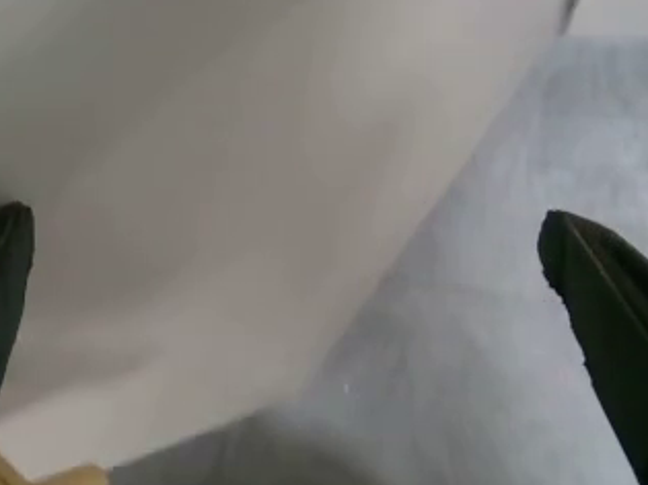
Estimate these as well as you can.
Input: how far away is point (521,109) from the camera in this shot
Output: 0.670 metres
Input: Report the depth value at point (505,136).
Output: 0.668 metres
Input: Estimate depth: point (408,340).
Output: 0.667 metres
